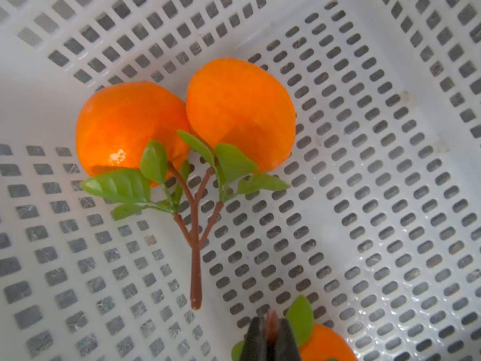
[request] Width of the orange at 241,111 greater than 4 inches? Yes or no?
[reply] No.
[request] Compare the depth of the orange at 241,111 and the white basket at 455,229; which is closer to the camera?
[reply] orange
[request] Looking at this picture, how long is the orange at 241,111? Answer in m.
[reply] 0.062
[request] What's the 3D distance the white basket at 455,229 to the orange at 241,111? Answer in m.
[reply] 0.150
